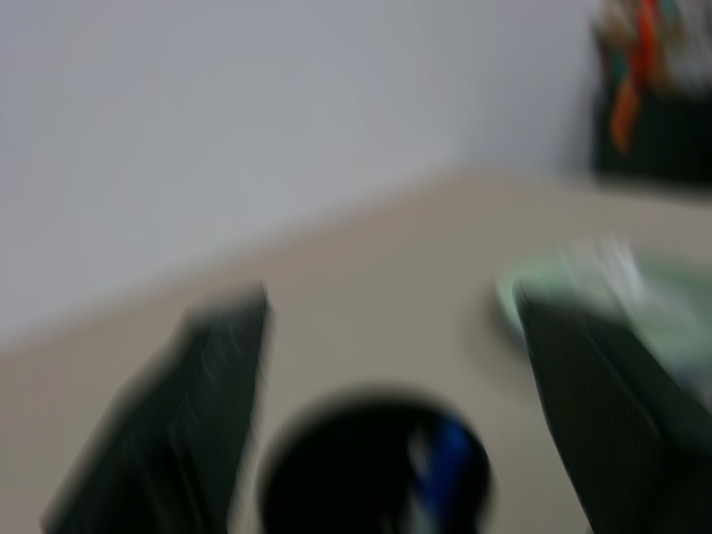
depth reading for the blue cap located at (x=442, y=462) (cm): 19.3
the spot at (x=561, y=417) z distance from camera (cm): 8.3
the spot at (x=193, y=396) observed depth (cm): 6.2
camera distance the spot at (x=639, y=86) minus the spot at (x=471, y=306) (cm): 49.7
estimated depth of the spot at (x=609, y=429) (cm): 6.7
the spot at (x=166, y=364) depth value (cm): 6.8
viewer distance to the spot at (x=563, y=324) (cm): 8.2
